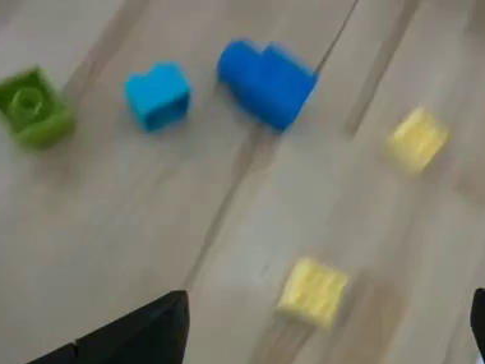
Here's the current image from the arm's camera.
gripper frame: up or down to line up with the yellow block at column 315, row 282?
The gripper should go down.
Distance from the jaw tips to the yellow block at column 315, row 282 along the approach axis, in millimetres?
Around 134 millimetres forward.
